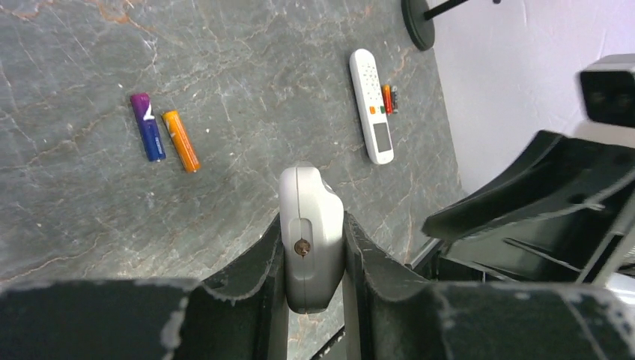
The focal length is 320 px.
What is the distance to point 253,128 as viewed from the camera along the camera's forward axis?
28.0cm

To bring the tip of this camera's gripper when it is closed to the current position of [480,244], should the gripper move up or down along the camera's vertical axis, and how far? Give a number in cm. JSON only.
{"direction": "down", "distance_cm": 2.0}

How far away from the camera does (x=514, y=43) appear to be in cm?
64.9

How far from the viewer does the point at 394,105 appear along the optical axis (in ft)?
1.587

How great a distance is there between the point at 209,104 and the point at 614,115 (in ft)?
0.955

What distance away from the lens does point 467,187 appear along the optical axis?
0.763 m

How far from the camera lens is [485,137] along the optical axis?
0.718 metres

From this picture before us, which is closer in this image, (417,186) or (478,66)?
(417,186)

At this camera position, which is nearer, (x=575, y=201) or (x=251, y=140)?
(x=575, y=201)

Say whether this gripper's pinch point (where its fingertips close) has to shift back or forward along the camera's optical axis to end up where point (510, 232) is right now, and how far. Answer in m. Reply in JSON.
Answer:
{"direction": "forward", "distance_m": 0.045}

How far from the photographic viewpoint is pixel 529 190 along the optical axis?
229 mm

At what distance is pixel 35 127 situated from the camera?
168 millimetres

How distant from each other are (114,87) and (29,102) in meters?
0.043

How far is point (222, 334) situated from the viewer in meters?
0.048

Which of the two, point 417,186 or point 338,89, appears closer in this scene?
point 338,89

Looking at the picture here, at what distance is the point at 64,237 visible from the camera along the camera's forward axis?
0.562 ft

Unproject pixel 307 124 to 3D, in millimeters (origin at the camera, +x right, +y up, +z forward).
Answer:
(-16, 58, 337)

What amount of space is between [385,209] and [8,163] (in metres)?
0.371

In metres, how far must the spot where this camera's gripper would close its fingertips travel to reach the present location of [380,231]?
0.286

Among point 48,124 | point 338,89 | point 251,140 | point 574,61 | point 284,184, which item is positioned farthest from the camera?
point 574,61

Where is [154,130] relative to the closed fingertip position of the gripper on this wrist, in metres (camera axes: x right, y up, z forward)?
(-0.105, 0.051, 0.057)

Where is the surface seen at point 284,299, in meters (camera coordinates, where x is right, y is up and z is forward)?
(-0.012, -0.038, 0.103)

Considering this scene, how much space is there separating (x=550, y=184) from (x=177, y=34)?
292 mm

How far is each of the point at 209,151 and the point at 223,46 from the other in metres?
0.093

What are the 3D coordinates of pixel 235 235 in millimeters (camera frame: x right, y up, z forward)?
(-68, -43, 253)

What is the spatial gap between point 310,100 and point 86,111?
0.679 ft

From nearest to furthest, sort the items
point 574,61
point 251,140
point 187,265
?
1. point 187,265
2. point 251,140
3. point 574,61
